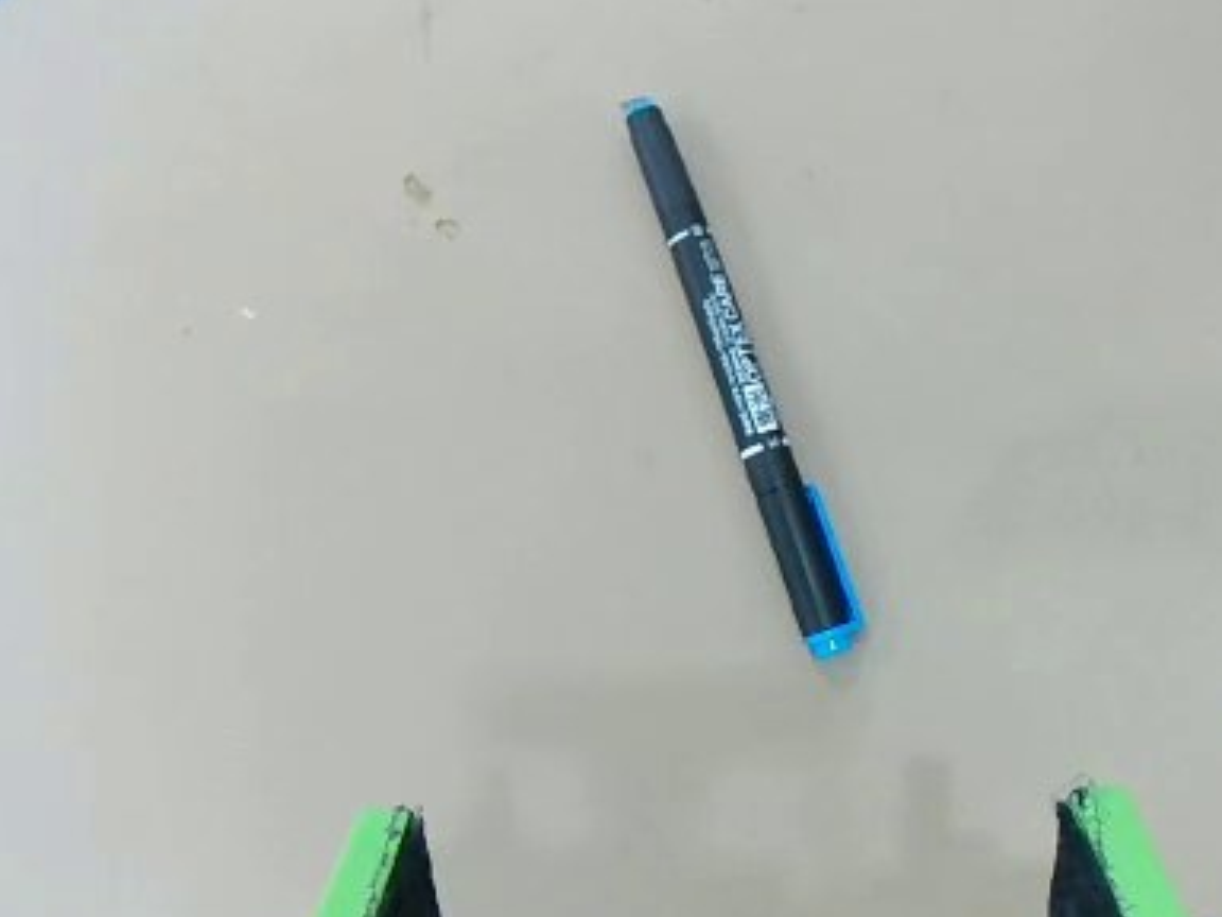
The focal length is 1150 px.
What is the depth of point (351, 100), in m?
0.278
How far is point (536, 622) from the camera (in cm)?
25.6
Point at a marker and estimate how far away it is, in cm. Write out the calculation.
Position in the image: (739, 380)
Opposite edges: (651, 102), (842, 653)
Span in the image = √((842 - 651)² + (653 - 102)²) = 583 px
Actual span ≈ 13.2 cm
Distance from the camera = focal length × actual span / span in the image = 1150 × 13.2 / 583 = 26.0 cm
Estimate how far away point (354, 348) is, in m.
0.270
